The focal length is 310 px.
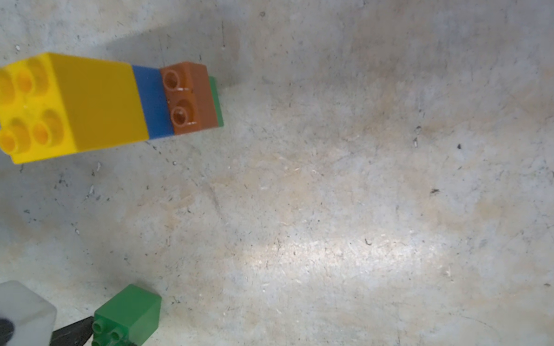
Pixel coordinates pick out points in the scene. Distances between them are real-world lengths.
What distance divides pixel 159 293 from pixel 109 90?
190mm

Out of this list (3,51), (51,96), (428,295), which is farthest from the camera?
(3,51)

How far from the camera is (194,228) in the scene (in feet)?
0.803

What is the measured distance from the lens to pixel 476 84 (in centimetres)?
17.0

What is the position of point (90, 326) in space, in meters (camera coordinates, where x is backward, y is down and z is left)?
(-0.240, 0.109, 0.141)

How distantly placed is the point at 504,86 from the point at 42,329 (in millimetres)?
262

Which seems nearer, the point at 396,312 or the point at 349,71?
the point at 349,71

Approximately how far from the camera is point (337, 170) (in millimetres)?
203

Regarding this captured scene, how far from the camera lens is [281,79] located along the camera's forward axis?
7.92 inches

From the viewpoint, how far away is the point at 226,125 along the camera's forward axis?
0.718 feet

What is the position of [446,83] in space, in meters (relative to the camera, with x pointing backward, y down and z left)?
(-0.174, -0.047, -0.097)

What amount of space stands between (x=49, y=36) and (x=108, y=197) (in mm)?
121

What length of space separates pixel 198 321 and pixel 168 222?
0.272 feet

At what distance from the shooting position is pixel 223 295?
9.83 inches

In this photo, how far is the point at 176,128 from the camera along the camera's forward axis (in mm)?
165

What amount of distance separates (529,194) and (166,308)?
0.907ft

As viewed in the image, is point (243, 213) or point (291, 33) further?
point (243, 213)

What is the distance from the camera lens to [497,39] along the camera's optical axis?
16.3 centimetres

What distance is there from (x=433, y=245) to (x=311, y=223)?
8.0 centimetres

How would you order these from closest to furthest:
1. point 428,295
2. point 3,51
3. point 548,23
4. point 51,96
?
1. point 51,96
2. point 548,23
3. point 428,295
4. point 3,51

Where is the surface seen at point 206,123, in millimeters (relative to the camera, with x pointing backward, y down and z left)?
(-168, -24, 37)

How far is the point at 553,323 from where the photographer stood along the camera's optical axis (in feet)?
0.599

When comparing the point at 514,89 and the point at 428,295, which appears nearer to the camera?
the point at 514,89
